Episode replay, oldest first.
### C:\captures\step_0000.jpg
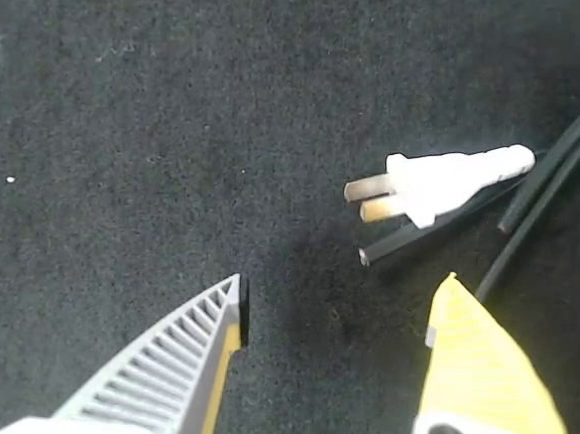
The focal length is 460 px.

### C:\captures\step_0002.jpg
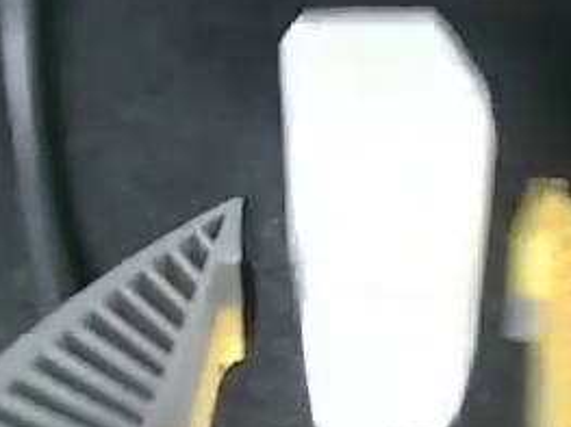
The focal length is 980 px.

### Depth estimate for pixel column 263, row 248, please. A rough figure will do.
It's roughly 15 cm from the lens.

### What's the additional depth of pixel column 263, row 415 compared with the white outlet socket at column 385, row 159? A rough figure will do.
Pixel column 263, row 415 is 6 cm farther back.

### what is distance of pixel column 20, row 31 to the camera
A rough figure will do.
Pixel column 20, row 31 sits about 13 cm away.

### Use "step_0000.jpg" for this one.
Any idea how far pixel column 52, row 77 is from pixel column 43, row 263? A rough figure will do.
Close to 6 cm.

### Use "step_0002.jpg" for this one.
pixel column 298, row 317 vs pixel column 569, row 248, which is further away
Pixel column 298, row 317 is the more distant one.

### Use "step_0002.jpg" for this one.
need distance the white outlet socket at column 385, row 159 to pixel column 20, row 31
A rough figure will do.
Approximately 6 cm.

